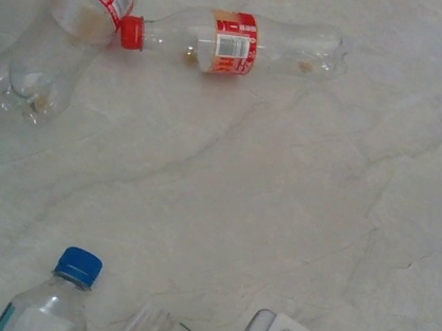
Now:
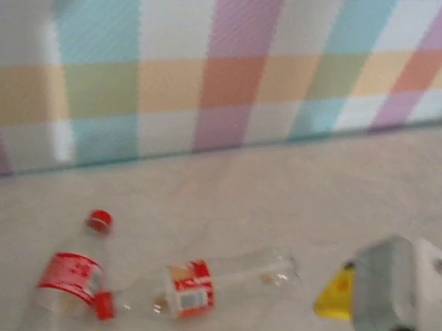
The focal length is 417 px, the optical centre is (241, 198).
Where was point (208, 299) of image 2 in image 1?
[249, 54]
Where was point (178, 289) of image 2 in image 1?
[220, 30]
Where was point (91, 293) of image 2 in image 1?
[119, 12]
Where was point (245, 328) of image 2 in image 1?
[277, 106]
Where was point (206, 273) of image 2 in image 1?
[253, 24]
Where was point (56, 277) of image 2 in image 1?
out of view
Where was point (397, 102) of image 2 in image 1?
out of view
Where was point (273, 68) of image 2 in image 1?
out of view
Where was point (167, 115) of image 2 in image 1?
out of view
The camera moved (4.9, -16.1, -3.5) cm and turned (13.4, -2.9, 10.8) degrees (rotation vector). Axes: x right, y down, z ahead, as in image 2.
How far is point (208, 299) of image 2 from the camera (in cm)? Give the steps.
Same point in image 1: (249, 54)
Lens distortion: small
Corrected for the turn = (249, 54) rotated by (-13.4, 2.9, -10.8) degrees = (252, 155)
Parallax in y = 155 - 299 = -144 px
Pixels from centre = 155 - 198 = -43 px
Depth = (focal length · move down - pixels from centre · move ahead) / parallax = (417 · (-16.1) - (-43) · (-3.5)) / (-144) = (-6713.7 - 150.5) / (-144) = -6864.2 / (-144) = 47.7 cm
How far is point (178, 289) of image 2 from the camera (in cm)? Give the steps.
Same point in image 1: (220, 30)
Lens distortion: small
Corrected for the turn = (220, 30) rotated by (-13.4, 2.9, -10.8) degrees = (221, 140)
Parallax in y = 140 - 289 = -149 px
Pixels from centre = 140 - 198 = -58 px
Depth = (focal length · move down - pixels from centre · move ahead) / parallax = (417 · (-16.1) - (-58) · (-3.5)) / (-149) = (-6713.7 - 203) / (-149) = -6916.7 / (-149) = 46.4 cm
